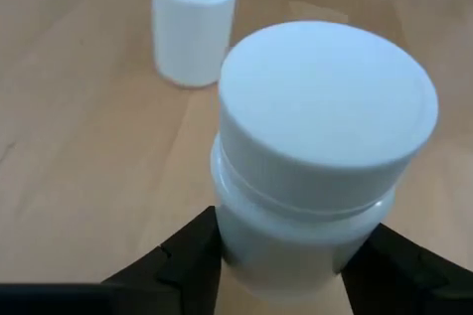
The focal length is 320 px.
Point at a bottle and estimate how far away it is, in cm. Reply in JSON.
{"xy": [193, 6], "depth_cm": 14.0}
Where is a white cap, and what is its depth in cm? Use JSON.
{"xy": [328, 96], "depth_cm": 5.0}
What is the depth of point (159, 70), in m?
0.178
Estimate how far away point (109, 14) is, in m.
0.206
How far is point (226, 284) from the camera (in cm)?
11.8
